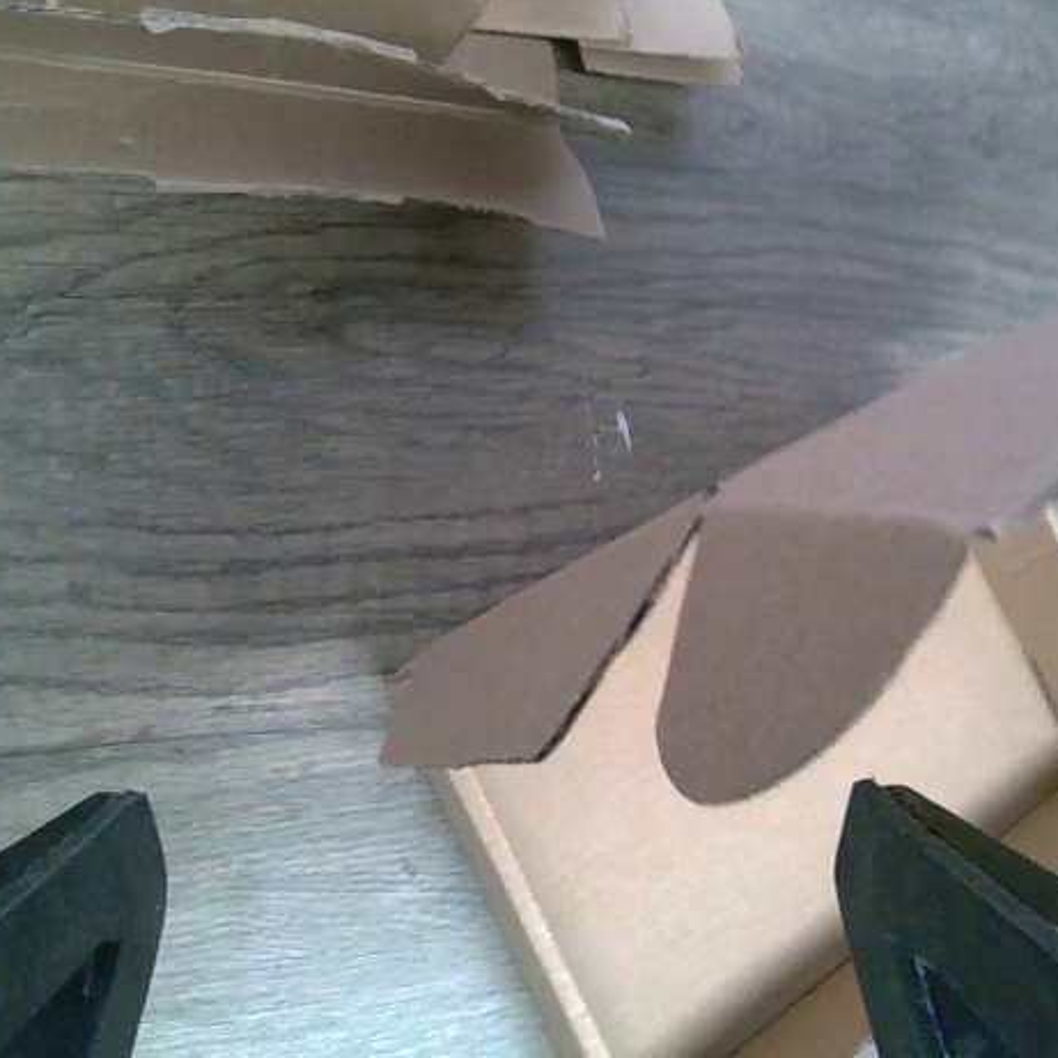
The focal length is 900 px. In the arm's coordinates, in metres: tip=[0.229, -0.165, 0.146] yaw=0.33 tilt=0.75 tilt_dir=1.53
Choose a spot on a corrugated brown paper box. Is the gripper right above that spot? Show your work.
Corrugated brown paper box: at (758, 634)
Going straight down, the gripper lands at: (327, 788)
Gap right in the image ≈ 0.011 m
Gap up in the image ≈ 0.019 m
Image right, in the arm's axes = (cos(yaw), sin(yaw)) = (cos(0.33), sin(0.33)) = (0.946, 0.324)
Image up, in the arm's axes = (-sin(yaw), cos(yaw)) = (-0.324, 0.946)
Move = gap right × image right + gap up × image up = 0.011 × (0.946, 0.324) + 0.019 × (-0.324, 0.946) = (0.004, 0.022) m
Goal = tip + move = (0.229, -0.165) + (0.004, 0.022) = (0.233, -0.143) m
Length of the move = √(0.004² + 0.022²) = 0.022 m
Lined up (within 0.02 m)? 0.022 ≥ 0.02, so no
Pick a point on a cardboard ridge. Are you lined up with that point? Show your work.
Cardboard ridge: at (836, 542)
Going straight down, the gripper lands at: (327, 788)
Gap right in the image ≈ 0.013 m
Gap up in the image ≈ 0.024 m
Image right, in the arm's axes = (cos(yaw), sin(yaw)) = (cos(0.33), sin(0.33)) = (0.946, 0.324)
Image up, in the arm's axes = (-sin(yaw), cos(yaw)) = (-0.324, 0.946)
Move = gap right × image right + gap up × image up = 0.013 × (0.946, 0.324) + 0.024 × (-0.324, 0.946) = (0.005, 0.027) m
Goal = tip + move = (0.229, -0.165) + (0.005, 0.027) = (0.234, -0.138) m
Length of the move = √(0.005² + 0.027²) = 0.027 m
Lined up (within 0.02 m)? 0.027 ≥ 0.02, so no
